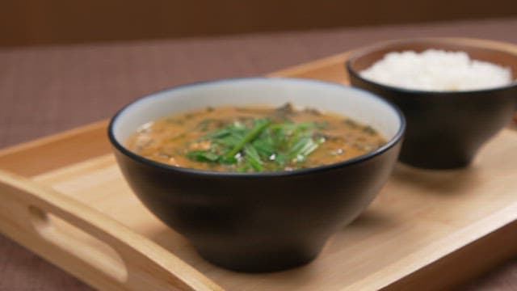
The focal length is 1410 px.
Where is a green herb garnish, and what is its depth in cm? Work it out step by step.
Pixel: (261, 145)
Endpoints: (187, 153), (324, 140)
Size in pixels = sqrt((324 - 187)^2 + (153 - 140)^2) = 138 px
True size: about 7.0 cm
Depth = focal length * true size / size in pixels = 1410 * 7.0 / 138 = 71.5 cm
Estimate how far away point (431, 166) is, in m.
0.828
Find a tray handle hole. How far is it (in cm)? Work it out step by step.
Pixel: (78, 243)
Endpoints: (28, 209), (127, 274)
Size in pixels = sqrt((127 - 28)^2 + (274 - 209)^2) = 118 px
True size: about 6.0 cm
Depth = focal length * true size / size in pixels = 1410 * 6.0 / 118 = 71.7 cm
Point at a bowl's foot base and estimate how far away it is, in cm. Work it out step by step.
Pixel: (258, 260)
Endpoints: (204, 259), (315, 257)
Size in pixels = sqrt((315 - 204)^2 + (259 - 257)^2) = 111 px
True size: about 5.4 cm
Depth = focal length * true size / size in pixels = 1410 * 5.4 / 111 = 68.6 cm
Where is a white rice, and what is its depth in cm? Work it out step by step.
Pixel: (437, 72)
Endpoints: (359, 72), (511, 77)
Size in pixels = sqrt((511 - 359)^2 + (77 - 72)^2) = 152 px
True size: about 9.2 cm
Depth = focal length * true size / size in pixels = 1410 * 9.2 / 152 = 85.3 cm
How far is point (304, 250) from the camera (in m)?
0.691
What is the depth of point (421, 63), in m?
0.873
